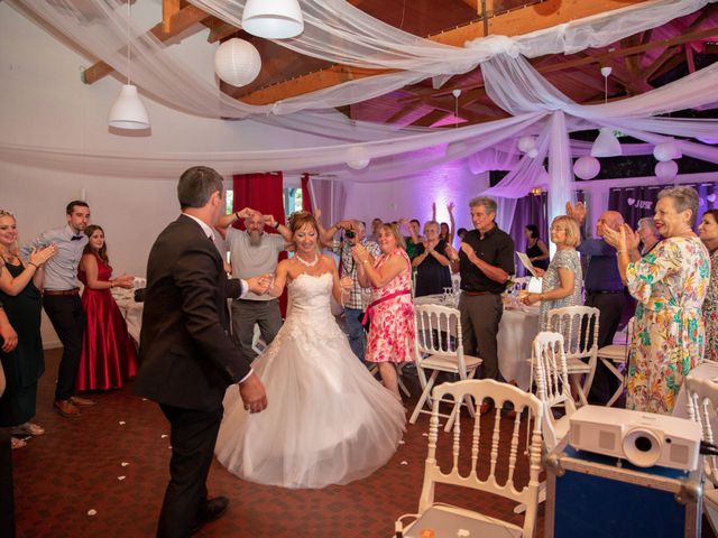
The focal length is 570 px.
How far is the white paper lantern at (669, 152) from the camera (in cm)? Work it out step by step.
Edges: (652, 154), (680, 149)
Actual size: about 35.3 cm
Size in the image = sqrt((680 - 652)^2 + (154 - 149)^2) = 28 px
Depth = focal length * actual size / size in the image = 570 * 35.3 / 28 = 718.6 cm
